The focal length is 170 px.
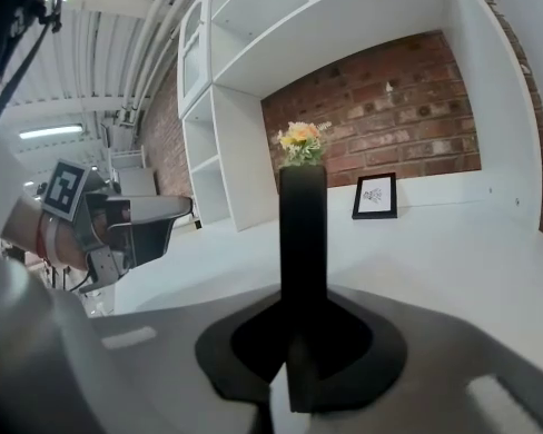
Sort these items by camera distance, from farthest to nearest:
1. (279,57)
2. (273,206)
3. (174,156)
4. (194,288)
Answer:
(174,156) > (273,206) > (279,57) > (194,288)

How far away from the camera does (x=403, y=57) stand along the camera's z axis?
278mm

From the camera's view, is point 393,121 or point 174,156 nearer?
point 393,121

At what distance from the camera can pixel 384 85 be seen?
13.99 inches

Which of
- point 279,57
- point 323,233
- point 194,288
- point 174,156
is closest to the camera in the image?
point 323,233

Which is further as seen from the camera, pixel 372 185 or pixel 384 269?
pixel 372 185

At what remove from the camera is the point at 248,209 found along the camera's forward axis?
0.573 m

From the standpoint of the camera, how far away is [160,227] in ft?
0.714

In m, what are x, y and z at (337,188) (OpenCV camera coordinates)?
(0.212, -0.090, 0.505)

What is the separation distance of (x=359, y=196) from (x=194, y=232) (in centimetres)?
64.4

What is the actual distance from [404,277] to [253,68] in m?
0.619

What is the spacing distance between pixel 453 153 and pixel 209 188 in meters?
0.922

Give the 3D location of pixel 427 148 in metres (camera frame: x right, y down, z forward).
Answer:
(0.460, -0.198, 0.338)

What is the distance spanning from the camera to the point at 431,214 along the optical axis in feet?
0.893

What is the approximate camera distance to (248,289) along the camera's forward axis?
0.230 m

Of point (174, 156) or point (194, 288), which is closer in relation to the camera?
point (194, 288)

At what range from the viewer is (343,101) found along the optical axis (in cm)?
46.5

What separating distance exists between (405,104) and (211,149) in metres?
0.789

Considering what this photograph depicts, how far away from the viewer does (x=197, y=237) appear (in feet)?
1.929

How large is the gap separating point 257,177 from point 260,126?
21.1cm

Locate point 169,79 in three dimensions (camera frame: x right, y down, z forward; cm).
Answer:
(-121.5, -145.7, 142.0)

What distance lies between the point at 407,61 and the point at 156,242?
76.4 centimetres

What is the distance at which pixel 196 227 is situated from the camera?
131.5cm
